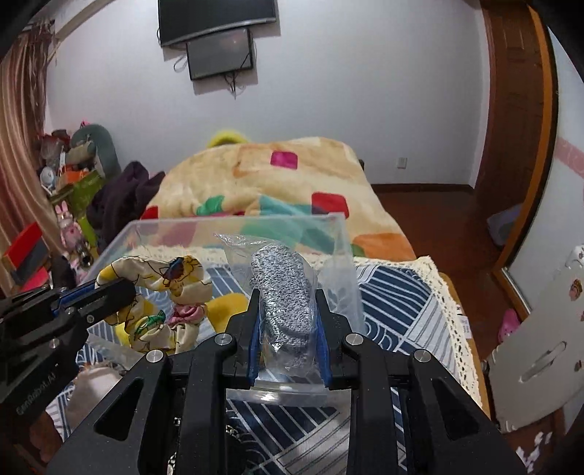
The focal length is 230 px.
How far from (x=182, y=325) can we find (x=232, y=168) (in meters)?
0.60

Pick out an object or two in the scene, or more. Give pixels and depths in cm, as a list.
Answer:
- printed cloth (161,287): 12.9 cm

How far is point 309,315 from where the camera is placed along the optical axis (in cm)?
10.1

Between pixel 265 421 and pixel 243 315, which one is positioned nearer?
pixel 243 315

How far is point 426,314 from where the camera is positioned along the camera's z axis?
0.18 metres

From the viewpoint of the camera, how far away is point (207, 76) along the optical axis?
1017 mm

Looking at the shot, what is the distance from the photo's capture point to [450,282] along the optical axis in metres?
0.23

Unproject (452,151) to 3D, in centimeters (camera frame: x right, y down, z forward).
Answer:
(140.5, -77.7, 140.1)

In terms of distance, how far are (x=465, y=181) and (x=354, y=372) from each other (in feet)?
7.68

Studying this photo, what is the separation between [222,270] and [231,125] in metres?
1.34

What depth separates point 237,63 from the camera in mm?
982

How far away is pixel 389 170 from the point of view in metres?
1.54

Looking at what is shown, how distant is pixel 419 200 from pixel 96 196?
81.54 inches

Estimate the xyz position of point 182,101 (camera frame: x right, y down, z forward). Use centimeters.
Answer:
(-67.2, -92.7, 115.0)

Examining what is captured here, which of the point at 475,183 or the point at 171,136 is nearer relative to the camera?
the point at 171,136

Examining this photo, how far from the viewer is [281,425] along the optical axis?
128 mm

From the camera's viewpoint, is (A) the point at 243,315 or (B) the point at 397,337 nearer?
(A) the point at 243,315

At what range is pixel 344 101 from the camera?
4.018ft
